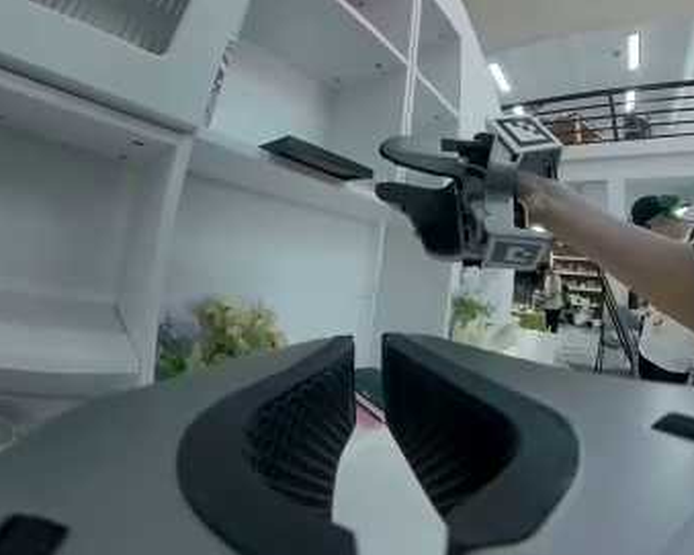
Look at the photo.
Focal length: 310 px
please estimate depth for the point at 478,64 Answer: Maybe 61.7 inches.
distance from the point at 371,21 to the point at 183,381? Answer: ~35.5 inches
What's the z-distance of the point at 289,27 from the camera? Answer: The camera is 18.7 inches from the point at 289,27.
distance from camera to the point at 580,132? Answer: I'd estimate 135.8 inches.
I'm checking: the point at 183,381 further than 7 inches from the camera? Answer: no
For the log: distance between the point at 574,117 and the point at 580,132? Answer: They're about 10.0 inches apart.
Please tell me whether the point at 220,383 or the point at 574,117 is farther from the camera. Answer: It would be the point at 574,117.
If I'm looking through this camera, how far away is the point at 371,21? Answer: Depth: 25.0 inches.
